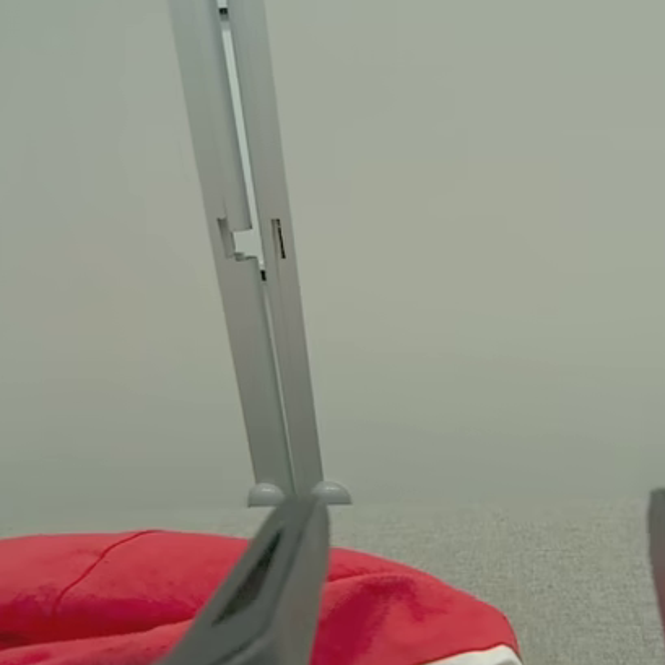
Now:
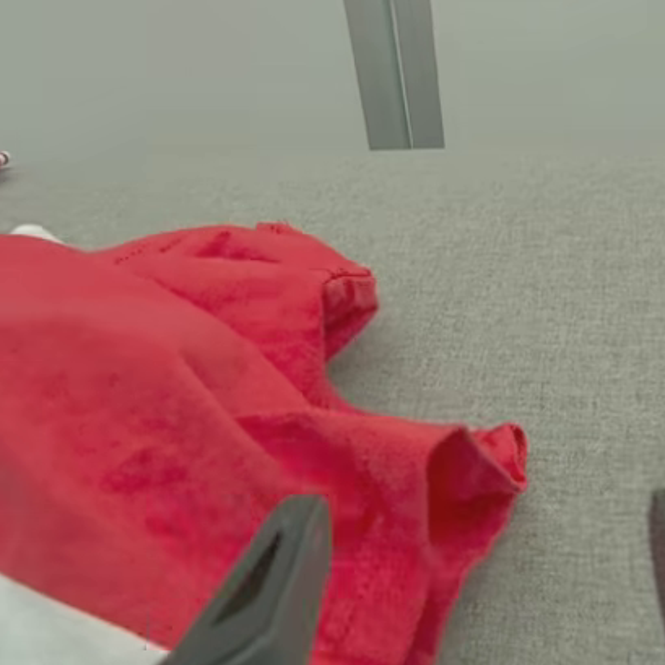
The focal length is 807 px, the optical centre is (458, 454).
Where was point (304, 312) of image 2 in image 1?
out of view
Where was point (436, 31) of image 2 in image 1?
[313, 380]
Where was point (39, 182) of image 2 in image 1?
out of view
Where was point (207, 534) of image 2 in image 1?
out of view
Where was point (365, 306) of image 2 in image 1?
out of view
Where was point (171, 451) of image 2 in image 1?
out of view
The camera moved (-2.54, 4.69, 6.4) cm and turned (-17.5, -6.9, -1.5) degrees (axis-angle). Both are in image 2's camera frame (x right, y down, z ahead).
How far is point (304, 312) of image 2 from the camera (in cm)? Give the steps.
Same point in image 1: out of view, so can't triangulate
Depth ≈ 20.8 cm
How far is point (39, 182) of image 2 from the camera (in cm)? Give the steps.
Same point in image 1: out of view, so can't triangulate
Depth ≈ 42.5 cm
